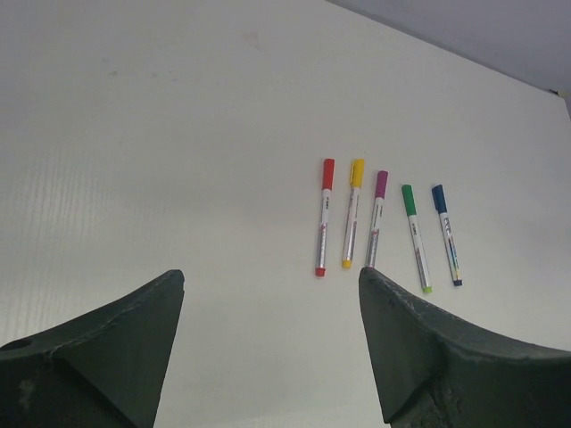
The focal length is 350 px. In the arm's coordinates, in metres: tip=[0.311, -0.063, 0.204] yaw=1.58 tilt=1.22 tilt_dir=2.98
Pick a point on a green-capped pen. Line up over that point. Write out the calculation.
Green-capped pen: pixel (407, 189)
Spot straight below the gripper: (190, 312)
Error right in the image ≈ 0.263 m
Error up in the image ≈ 0.164 m
Image right, in the arm's axes = (cos(yaw), sin(yaw)) = (cos(1.58), sin(1.58)) = (-0.009, 1.000)
Image up, in the arm's axes = (-sin(yaw), cos(yaw)) = (-1.000, -0.009)
Move = error right × image right + error up × image up = 0.263 × (-0.009, 1.000) + 0.164 × (-1.000, -0.009) = (-0.166, 0.262) m
Target = tip + move = (0.311, -0.063) + (-0.166, 0.262) = (0.145, 0.199) m
Length of the move = √((-0.166)² + 0.262²) = 0.310 m
Lined up before moving (within 0.02 m)? 0.310 ≥ 0.02, so no
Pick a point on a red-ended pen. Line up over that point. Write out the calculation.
Red-ended pen: pixel (330, 162)
Spot straight below the gripper: (190, 312)
Error right in the image ≈ 0.144 m
Error up in the image ≈ 0.175 m
Image right, in the arm's axes = (cos(yaw), sin(yaw)) = (cos(1.58), sin(1.58)) = (-0.009, 1.000)
Image up, in the arm's axes = (-sin(yaw), cos(yaw)) = (-1.000, -0.009)
Move = error right × image right + error up × image up = 0.144 × (-0.009, 1.000) + 0.175 × (-1.000, -0.009) = (-0.176, 0.142) m
Target = tip + move = (0.311, -0.063) + (-0.176, 0.142) = (0.135, 0.079) m
Length of the move = √((-0.176)² + 0.142²) = 0.226 m
Lined up before moving (within 0.02 m)? 0.226 ≥ 0.02, so no
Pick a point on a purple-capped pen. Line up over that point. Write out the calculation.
Purple-capped pen: pixel (381, 177)
Spot straight below the gripper: (190, 312)
Error right in the image ≈ 0.220 m
Error up in the image ≈ 0.171 m
Image right, in the arm's axes = (cos(yaw), sin(yaw)) = (cos(1.58), sin(1.58)) = (-0.009, 1.000)
Image up, in the arm's axes = (-sin(yaw), cos(yaw)) = (-1.000, -0.009)
Move = error right × image right + error up × image up = 0.220 × (-0.009, 1.000) + 0.171 × (-1.000, -0.009) = (-0.173, 0.218) m
Target = tip + move = (0.311, -0.063) + (-0.173, 0.218) = (0.138, 0.155) m
Length of the move = √((-0.173)² + 0.218²) = 0.278 m
Lined up before moving (within 0.02 m)? 0.278 ≥ 0.02, so no
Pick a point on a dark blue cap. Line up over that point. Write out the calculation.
Dark blue cap: pixel (437, 191)
Spot straight below the gripper: (190, 312)
Error right in the image ≈ 0.322 m
Error up in the image ≈ 0.173 m
Image right, in the arm's axes = (cos(yaw), sin(yaw)) = (cos(1.58), sin(1.58)) = (-0.009, 1.000)
Image up, in the arm's axes = (-sin(yaw), cos(yaw)) = (-1.000, -0.009)
Move = error right × image right + error up × image up = 0.322 × (-0.009, 1.000) + 0.173 × (-1.000, -0.009) = (-0.176, 0.320) m
Target = tip + move = (0.311, -0.063) + (-0.176, 0.320) = (0.135, 0.257) m
Length of the move = √((-0.176)² + 0.320²) = 0.365 m
Lined up before moving (within 0.02 m)? 0.365 ≥ 0.02, so no
